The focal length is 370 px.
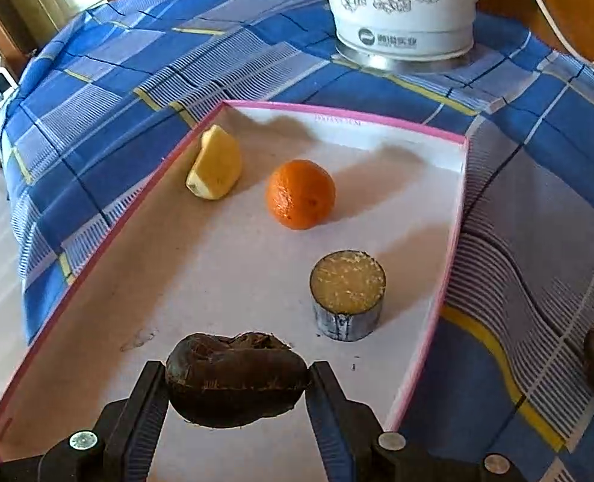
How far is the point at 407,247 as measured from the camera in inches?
7.92

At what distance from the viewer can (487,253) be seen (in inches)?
7.05

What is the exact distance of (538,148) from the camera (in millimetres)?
233

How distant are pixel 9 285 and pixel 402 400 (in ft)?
4.393

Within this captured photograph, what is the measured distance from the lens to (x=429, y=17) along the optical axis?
265mm

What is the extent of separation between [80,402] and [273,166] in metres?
0.199

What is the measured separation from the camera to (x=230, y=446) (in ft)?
0.497

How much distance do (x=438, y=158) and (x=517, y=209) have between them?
61 millimetres

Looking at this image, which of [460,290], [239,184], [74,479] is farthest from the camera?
[239,184]

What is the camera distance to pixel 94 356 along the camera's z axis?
0.619 ft

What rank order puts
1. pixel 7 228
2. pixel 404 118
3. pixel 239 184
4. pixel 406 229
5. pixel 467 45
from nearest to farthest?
1. pixel 406 229
2. pixel 239 184
3. pixel 404 118
4. pixel 467 45
5. pixel 7 228

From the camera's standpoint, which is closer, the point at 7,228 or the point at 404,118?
the point at 404,118

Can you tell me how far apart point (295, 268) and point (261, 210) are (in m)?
0.050

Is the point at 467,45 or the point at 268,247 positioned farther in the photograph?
the point at 467,45

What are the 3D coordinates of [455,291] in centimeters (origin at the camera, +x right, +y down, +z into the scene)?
(8.0, 2.3, 17.4)

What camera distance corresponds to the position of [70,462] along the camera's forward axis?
0.056 meters

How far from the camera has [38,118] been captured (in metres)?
0.434

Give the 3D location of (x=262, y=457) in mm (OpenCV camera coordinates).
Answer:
(-13, 98, 147)

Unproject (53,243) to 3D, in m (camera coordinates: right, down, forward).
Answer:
(-0.192, -0.001, 0.249)

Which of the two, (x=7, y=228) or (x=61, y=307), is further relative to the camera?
(x=7, y=228)

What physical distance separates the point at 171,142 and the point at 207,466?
253mm

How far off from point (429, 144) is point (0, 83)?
2.185 metres

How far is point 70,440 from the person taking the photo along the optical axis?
0.063 m
